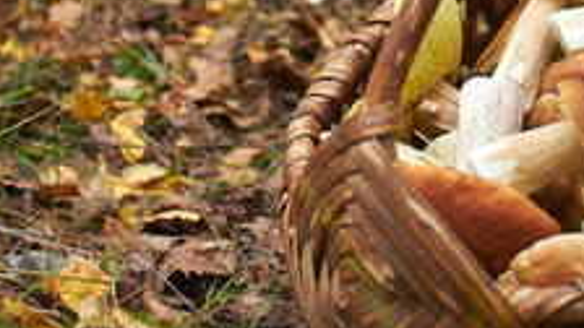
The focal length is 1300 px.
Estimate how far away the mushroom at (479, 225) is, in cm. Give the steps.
Endpoints: (400, 159), (501, 274)
Physical size ~ 7.0 cm
Apparent size = sqrt((501 - 400)**2 + (274 - 159)**2) = 153 px
Depth = focal length * physical size / apparent size = 1300 * 7.0 / 153 = 59.5 cm
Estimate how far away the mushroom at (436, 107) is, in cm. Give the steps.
Endpoints: (439, 84), (439, 135)
Physical size ~ 2.9 cm
Apparent size = 135 - 84 = 51 px
Depth = focal length * physical size / apparent size = 1300 * 2.9 / 51 = 73.9 cm
